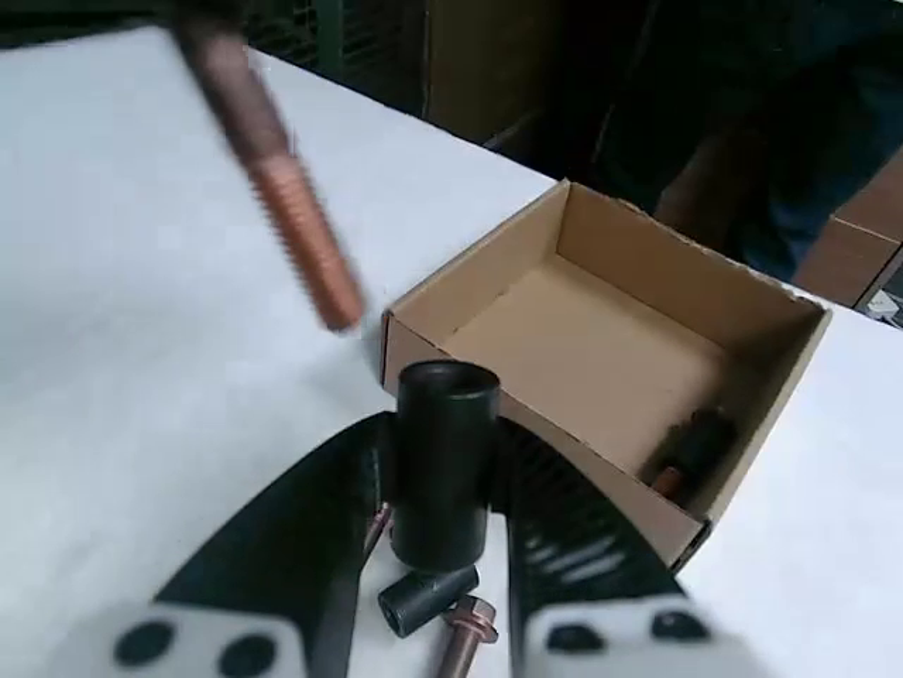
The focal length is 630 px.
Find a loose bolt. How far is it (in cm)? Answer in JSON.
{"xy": [464, 640], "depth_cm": 22.1}
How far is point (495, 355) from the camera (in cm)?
32.9
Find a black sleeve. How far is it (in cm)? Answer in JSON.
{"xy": [440, 458], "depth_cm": 12.8}
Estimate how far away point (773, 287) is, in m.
0.318
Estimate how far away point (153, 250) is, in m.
0.357
